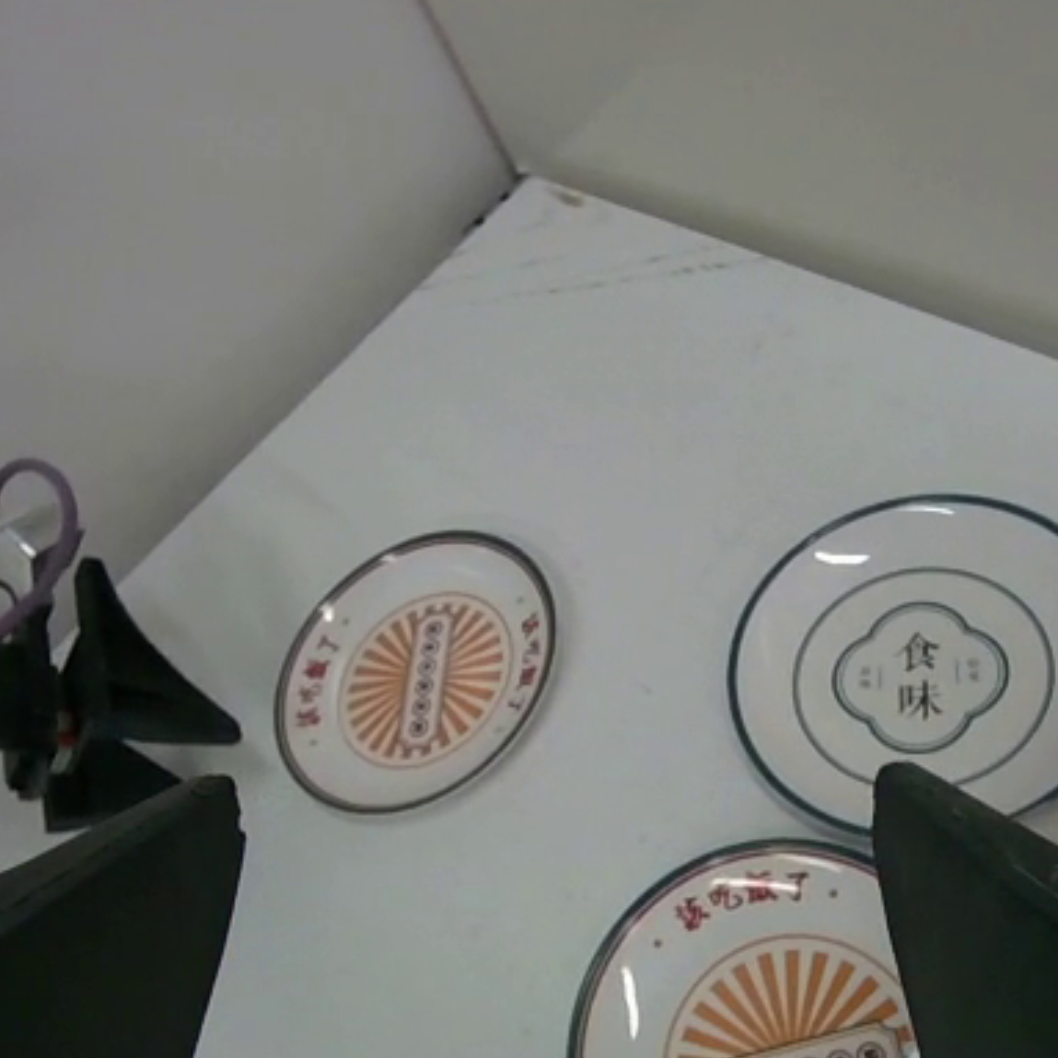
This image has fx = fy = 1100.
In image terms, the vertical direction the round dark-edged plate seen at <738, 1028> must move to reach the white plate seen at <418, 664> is up.
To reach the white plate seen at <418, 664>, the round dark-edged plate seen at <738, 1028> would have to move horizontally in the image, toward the left.
